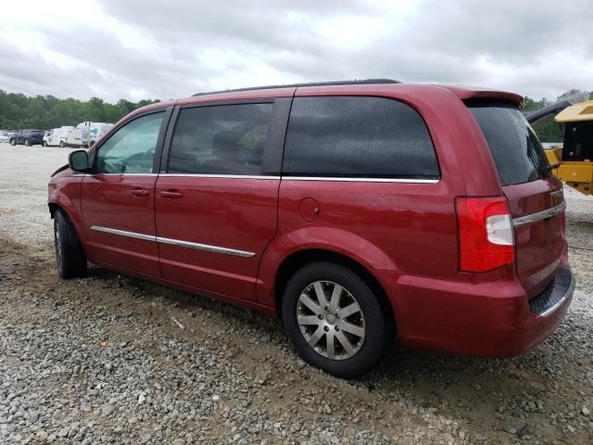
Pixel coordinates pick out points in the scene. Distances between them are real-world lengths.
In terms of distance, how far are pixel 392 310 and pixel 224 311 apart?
1710 millimetres

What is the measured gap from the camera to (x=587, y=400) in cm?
275

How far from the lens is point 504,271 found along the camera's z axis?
7.77 ft

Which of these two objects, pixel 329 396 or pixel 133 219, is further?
pixel 133 219

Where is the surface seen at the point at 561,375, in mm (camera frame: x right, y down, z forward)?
(1660, 953, 3023)

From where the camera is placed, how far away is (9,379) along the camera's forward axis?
2.87 meters

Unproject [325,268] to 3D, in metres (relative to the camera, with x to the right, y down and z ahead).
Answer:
(0.17, 0.27, 2.81)

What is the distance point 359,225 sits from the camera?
2.63 metres

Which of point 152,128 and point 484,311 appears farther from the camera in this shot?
point 152,128

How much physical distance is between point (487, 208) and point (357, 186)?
2.25ft

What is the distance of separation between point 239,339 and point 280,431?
1060mm

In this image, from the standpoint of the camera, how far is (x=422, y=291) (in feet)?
8.15

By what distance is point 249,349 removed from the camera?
332 cm

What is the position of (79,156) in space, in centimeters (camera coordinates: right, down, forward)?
(-191, -58, 425)

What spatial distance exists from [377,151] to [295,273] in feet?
2.99

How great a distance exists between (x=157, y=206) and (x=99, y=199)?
0.84 meters

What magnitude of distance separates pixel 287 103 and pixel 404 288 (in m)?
1.38

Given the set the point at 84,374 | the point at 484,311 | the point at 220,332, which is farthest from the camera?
the point at 220,332

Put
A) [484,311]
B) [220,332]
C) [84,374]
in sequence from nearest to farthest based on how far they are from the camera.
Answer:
[484,311]
[84,374]
[220,332]

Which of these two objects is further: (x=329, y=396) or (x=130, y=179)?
(x=130, y=179)

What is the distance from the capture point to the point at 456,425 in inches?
98.9

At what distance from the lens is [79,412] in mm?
2584

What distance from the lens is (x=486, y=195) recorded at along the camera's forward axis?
2.35m
